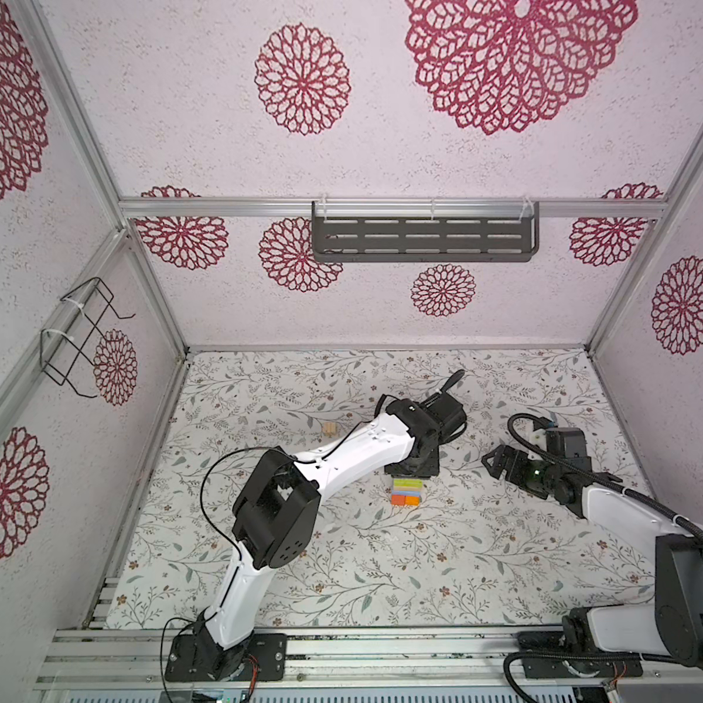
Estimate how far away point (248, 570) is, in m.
0.557
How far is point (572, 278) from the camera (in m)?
1.122
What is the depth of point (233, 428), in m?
1.071
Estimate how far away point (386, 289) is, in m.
1.149
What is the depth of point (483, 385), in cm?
115.6
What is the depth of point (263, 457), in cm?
53.5
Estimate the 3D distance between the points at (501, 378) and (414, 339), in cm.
27.1
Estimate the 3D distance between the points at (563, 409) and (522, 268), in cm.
37.5
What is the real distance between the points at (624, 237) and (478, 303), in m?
0.364
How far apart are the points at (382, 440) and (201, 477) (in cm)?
55.9
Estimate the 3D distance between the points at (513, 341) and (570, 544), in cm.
60.2
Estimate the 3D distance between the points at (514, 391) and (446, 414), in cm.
50.7
